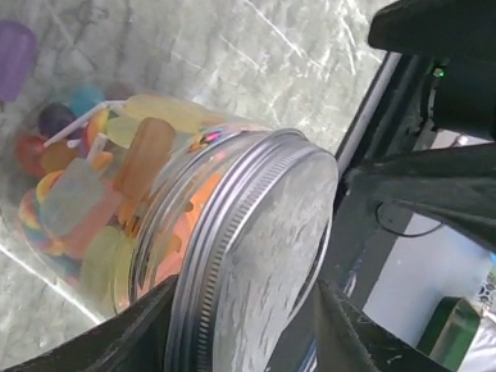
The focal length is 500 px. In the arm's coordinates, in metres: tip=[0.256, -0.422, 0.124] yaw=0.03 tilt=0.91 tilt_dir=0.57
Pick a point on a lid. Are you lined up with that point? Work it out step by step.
Lid: at (253, 259)
Spot straight below the gripper: (250, 287)
Error right in the image ≈ -0.008 m
Error up in the image ≈ 0.016 m
Image right, in the arm's axes = (cos(yaw), sin(yaw)) = (cos(0.03), sin(0.03)) = (1.000, 0.030)
Image up, in the arm's axes = (-sin(yaw), cos(yaw)) = (-0.030, 1.000)
Move = error right · image right + error up · image up = -0.008 · (1.000, 0.030) + 0.016 · (-0.030, 1.000) = (-0.008, 0.016) m
Goal = tip + move = (0.256, -0.422) + (-0.008, 0.016) = (0.248, -0.406) m
Distance to move = √((-0.008)² + 0.016²) = 0.018 m
Lined up (within 0.02 m)? 0.018 < 0.02, so yes
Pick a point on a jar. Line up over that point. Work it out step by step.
Jar: at (141, 189)
Spot straight below the gripper: (250, 287)
Error right in the image ≈ -0.010 m
Error up in the image ≈ 0.023 m
Image right, in the arm's axes = (cos(yaw), sin(yaw)) = (cos(0.03), sin(0.03)) = (1.000, 0.030)
Image up, in the arm's axes = (-sin(yaw), cos(yaw)) = (-0.030, 1.000)
Move = error right · image right + error up · image up = -0.010 · (1.000, 0.030) + 0.023 · (-0.030, 1.000) = (-0.011, 0.023) m
Goal = tip + move = (0.256, -0.422) + (-0.011, 0.023) = (0.245, -0.399) m
Distance to move = √((-0.011)² + 0.023²) = 0.025 m
Lined up before moving (within 0.02 m)? 0.025 ≥ 0.02, so no
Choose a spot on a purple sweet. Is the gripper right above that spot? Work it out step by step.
Purple sweet: at (10, 48)
Spot straight below the gripper: (250, 287)
Error right in the image ≈ -0.014 m
Error up in the image ≈ 0.059 m
Image right, in the arm's axes = (cos(yaw), sin(yaw)) = (cos(0.03), sin(0.03)) = (1.000, 0.030)
Image up, in the arm's axes = (-sin(yaw), cos(yaw)) = (-0.030, 1.000)
Move = error right · image right + error up · image up = -0.014 · (1.000, 0.030) + 0.059 · (-0.030, 1.000) = (-0.016, 0.059) m
Goal = tip + move = (0.256, -0.422) + (-0.016, 0.059) = (0.240, -0.363) m
Distance to move = √((-0.016)² + 0.059²) = 0.061 m
Lined up (within 0.02 m)? 0.061 ≥ 0.02, so no
